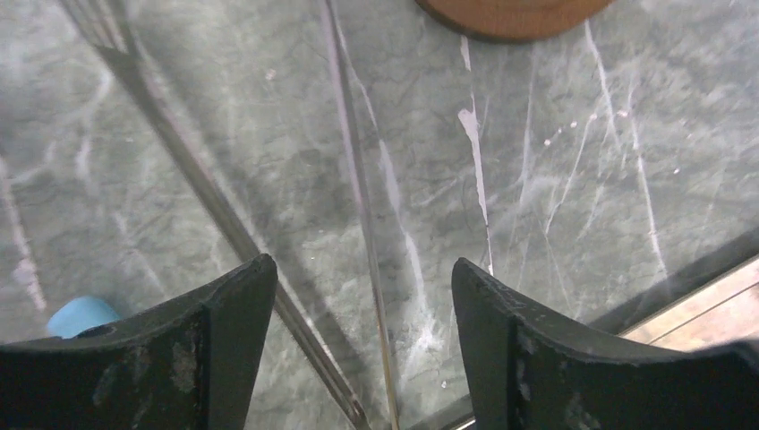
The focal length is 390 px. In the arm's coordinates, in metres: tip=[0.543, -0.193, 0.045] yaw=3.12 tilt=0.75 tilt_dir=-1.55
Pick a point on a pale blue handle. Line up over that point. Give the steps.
Pale blue handle: pixel (85, 313)
Going straight down, the gripper lands at: (368, 245)
Offset right in the picture ~ -0.132 m
Offset up in the picture ~ -0.033 m
Picture right, in the arm's axes = (cos(yaw), sin(yaw)) = (cos(3.12), sin(3.12)) = (-1.000, 0.022)
Picture up, in the arm's axes = (-sin(yaw), cos(yaw)) = (-0.022, -1.000)
Move = offset right * picture right + offset up * picture up = -0.132 * (-1.000, 0.022) + (-0.033) * (-0.022, -1.000) = (0.133, 0.030) m
New position = tip + move = (0.543, -0.193) + (0.133, 0.030) = (0.676, -0.163) m
Distance to move = sqrt(0.133**2 + 0.030**2) = 0.136 m
Lined up before moving (within 0.02 m)? 0.136 >= 0.02, so no
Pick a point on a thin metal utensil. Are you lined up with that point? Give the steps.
Thin metal utensil: pixel (115, 47)
Going straight down, the gripper lands at: (368, 245)
Offset right in the picture ~ -0.113 m
Offset up in the picture ~ 0.089 m
Picture right, in the arm's axes = (cos(yaw), sin(yaw)) = (cos(3.12), sin(3.12)) = (-1.000, 0.022)
Picture up, in the arm's axes = (-sin(yaw), cos(yaw)) = (-0.022, -1.000)
Move = offset right * picture right + offset up * picture up = -0.113 * (-1.000, 0.022) + 0.089 * (-0.022, -1.000) = (0.111, -0.091) m
New position = tip + move = (0.543, -0.193) + (0.111, -0.091) = (0.654, -0.284) m
Distance to move = sqrt(0.111**2 + (-0.091)**2) = 0.144 m
Lined up (within 0.02 m)? 0.144 >= 0.02, so no
